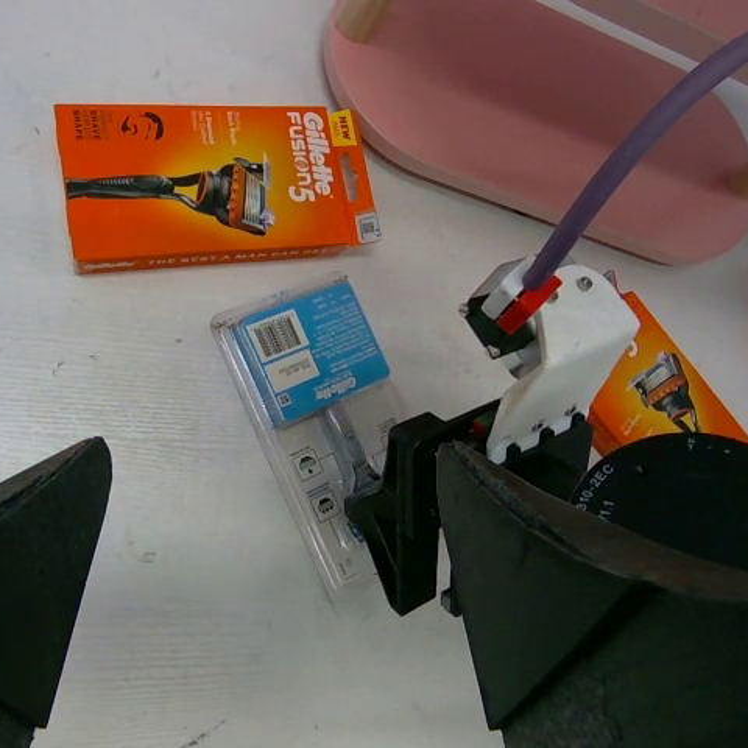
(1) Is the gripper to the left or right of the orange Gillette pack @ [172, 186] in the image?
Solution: right
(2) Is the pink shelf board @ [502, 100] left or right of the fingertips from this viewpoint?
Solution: right
